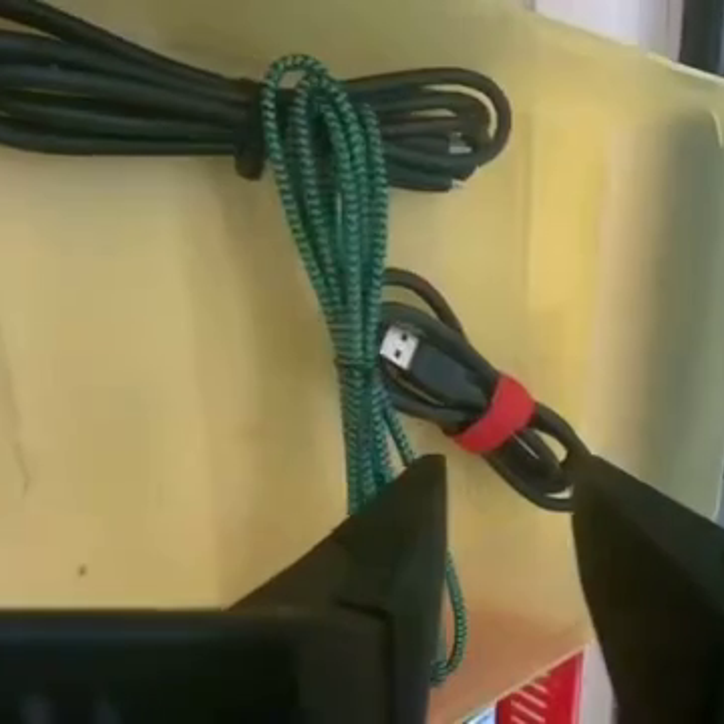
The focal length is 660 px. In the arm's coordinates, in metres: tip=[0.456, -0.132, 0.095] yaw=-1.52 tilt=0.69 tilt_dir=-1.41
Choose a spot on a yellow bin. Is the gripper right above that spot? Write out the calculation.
Yellow bin: pixel (43, 344)
Going straight down, the gripper lands at: (356, 398)
Error right in the picture ≈ -0.052 m
Error up in the picture ≈ 0.009 m
Picture right, in the arm's axes = (cos(yaw), sin(yaw)) = (cos(-1.52), sin(-1.52)) = (0.051, -0.999)
Picture up, in the arm's axes = (-sin(yaw), cos(yaw)) = (0.999, 0.051)
Move = error right × picture right + error up × picture up = -0.052 × (0.051, -0.999) + 0.009 × (0.999, 0.051) = (0.006, 0.052) m
Target = tip + move = (0.456, -0.132) + (0.006, 0.052) = (0.462, -0.080) m
Distance to move = √(0.006² + 0.052²) = 0.052 m
Lined up (within 0.02 m)? 0.052 ≥ 0.02, so no
